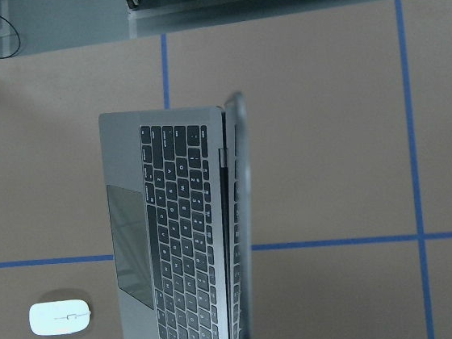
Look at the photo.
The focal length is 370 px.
Q1. Please work out how wide the mouse is. [inches]
A1. 2.1 in

Q2. How much length does the mouse have (inches)?
A2. 3.8 in

Q3. In this picture, how far from the camera is the mouse (inches)?
A3. 22.7 in

